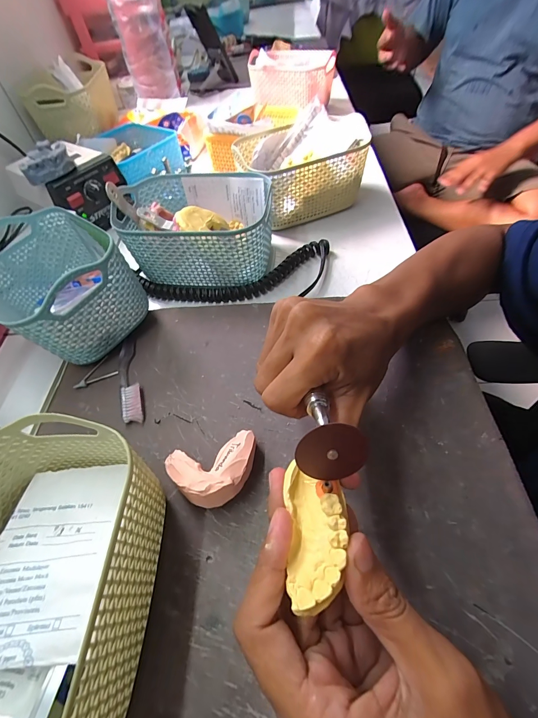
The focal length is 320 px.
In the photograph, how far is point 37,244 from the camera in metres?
0.366

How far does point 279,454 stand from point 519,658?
0.179m

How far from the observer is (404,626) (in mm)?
126

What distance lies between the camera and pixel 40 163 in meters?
0.390

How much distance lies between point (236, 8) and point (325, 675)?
178.9 cm

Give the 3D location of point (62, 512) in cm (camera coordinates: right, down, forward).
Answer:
(-13.6, 10.1, 21.1)

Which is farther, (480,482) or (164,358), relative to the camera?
(164,358)

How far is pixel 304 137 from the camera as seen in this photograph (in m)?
0.454

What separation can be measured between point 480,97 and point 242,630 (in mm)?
1220

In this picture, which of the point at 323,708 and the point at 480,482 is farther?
the point at 480,482

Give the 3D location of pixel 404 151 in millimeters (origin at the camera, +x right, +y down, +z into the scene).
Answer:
(422, -644, 994)

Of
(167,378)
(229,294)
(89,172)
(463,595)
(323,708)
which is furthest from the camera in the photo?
(89,172)

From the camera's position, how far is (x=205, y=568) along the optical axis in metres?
0.217

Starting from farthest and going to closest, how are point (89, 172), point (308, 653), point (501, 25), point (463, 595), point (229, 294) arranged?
point (501, 25) → point (89, 172) → point (229, 294) → point (463, 595) → point (308, 653)

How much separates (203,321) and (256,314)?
59 mm

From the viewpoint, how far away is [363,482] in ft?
0.786

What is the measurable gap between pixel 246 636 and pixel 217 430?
16.3 centimetres

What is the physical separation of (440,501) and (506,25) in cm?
117.1

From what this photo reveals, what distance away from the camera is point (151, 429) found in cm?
28.0

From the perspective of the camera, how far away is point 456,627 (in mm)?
189

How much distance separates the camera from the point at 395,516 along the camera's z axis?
227 mm

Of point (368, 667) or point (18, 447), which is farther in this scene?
point (18, 447)

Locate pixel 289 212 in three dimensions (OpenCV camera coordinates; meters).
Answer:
(0.027, -0.192, 0.417)
